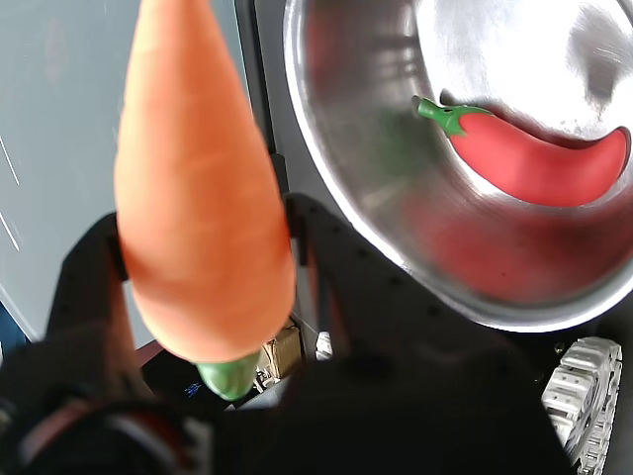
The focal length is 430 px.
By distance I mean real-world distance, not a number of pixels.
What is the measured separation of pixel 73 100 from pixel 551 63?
392 mm

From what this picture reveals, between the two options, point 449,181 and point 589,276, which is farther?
point 449,181

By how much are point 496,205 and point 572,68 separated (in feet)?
0.350

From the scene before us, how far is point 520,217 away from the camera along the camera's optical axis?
0.785 feet

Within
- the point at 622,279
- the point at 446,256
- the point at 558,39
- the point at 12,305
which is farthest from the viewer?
the point at 12,305

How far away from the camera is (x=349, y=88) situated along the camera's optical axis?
0.253 m

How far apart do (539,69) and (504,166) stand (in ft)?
0.212

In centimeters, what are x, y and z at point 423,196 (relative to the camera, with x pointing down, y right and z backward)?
(-2.8, 7.5, -26.6)

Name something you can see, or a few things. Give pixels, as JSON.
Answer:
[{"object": "carrot", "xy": [197, 189]}, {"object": "pan", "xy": [327, 169]}]

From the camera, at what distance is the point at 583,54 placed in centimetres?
17.1

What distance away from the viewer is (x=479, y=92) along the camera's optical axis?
0.786 feet

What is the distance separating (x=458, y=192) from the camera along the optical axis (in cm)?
26.8

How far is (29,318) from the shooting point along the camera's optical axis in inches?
15.55

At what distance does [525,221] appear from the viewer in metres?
0.235

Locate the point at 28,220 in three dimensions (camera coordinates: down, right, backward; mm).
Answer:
(-21, -283, -356)

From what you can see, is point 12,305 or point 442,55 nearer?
point 442,55

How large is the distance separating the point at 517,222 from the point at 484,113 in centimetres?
7.0

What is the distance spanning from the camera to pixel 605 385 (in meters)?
0.232
